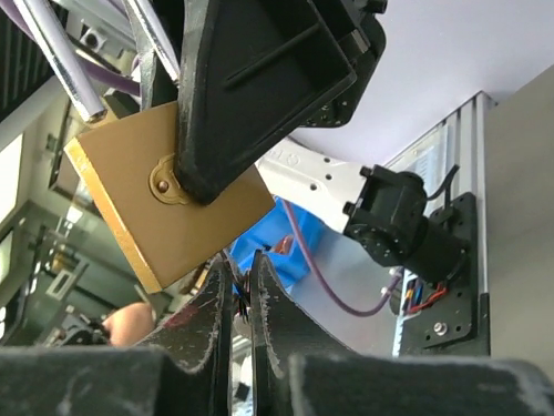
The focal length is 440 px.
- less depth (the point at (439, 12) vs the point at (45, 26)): the point at (45, 26)
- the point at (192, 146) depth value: 12cm
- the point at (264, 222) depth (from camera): 101cm
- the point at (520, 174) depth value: 50cm
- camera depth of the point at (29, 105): 373cm
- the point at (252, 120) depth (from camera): 13cm
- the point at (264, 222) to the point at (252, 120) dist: 87cm
